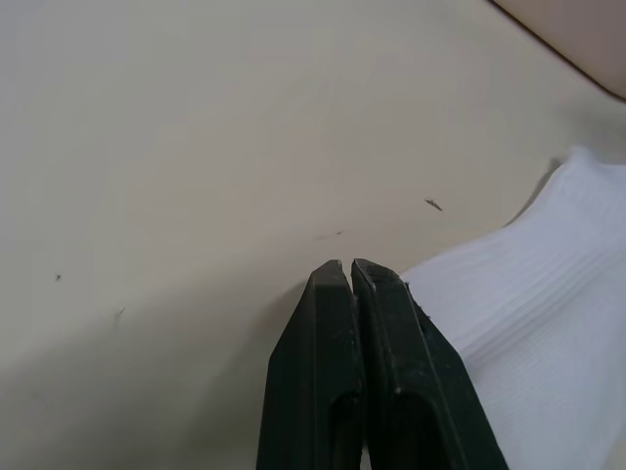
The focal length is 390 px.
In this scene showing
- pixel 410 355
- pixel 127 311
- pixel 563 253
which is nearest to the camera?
pixel 410 355

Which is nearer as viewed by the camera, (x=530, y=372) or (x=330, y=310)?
(x=330, y=310)

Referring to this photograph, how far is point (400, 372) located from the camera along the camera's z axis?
5.8 cm

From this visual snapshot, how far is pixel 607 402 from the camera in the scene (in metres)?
0.110

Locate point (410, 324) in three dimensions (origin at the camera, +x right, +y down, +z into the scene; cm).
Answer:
(1.7, 1.6, 6.7)

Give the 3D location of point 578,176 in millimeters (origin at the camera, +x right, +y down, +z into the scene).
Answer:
(112, -24, 161)

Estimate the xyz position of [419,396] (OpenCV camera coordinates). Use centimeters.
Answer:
(1.5, 2.4, 5.6)

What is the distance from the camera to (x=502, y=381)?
0.098 meters

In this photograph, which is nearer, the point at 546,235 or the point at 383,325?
the point at 383,325

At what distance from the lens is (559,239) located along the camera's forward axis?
5.55 inches

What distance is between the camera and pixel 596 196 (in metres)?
0.159

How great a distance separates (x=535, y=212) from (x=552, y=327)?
51 millimetres

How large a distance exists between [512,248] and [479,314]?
0.035 metres

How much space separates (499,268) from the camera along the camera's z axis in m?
0.122

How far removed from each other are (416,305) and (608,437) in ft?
0.270

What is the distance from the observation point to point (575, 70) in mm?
314

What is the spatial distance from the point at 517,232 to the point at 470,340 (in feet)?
0.181

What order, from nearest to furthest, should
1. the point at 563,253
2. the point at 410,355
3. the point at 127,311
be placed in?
the point at 410,355 < the point at 127,311 < the point at 563,253

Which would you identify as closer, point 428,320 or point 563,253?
point 428,320

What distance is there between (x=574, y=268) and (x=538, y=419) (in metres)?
0.061

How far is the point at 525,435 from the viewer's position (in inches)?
3.69

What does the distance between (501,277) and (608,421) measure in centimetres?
4.8

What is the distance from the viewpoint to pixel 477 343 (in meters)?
0.102
